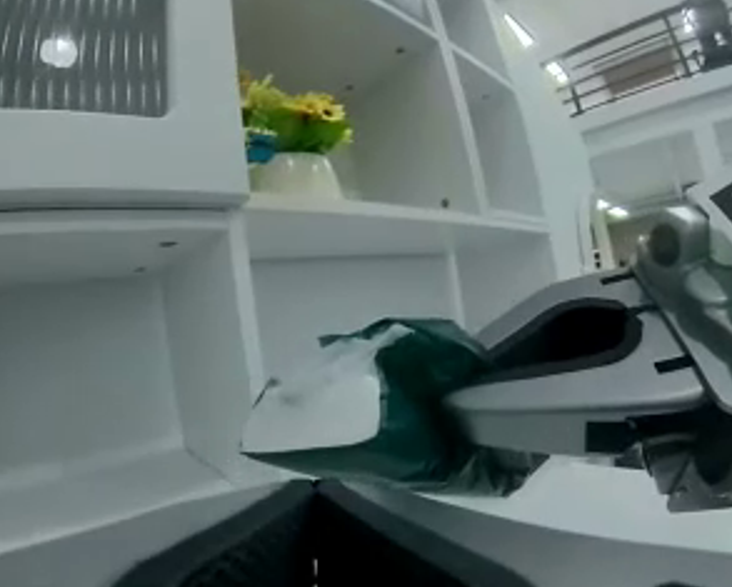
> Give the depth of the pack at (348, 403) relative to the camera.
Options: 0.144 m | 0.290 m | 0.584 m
0.144 m
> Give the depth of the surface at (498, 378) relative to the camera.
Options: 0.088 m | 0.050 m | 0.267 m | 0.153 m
0.153 m
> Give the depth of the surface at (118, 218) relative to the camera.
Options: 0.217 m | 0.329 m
0.217 m
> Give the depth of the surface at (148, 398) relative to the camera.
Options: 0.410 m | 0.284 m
0.410 m
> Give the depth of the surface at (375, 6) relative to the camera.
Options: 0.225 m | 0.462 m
0.462 m
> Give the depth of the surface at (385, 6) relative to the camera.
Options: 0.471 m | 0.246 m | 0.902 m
0.471 m
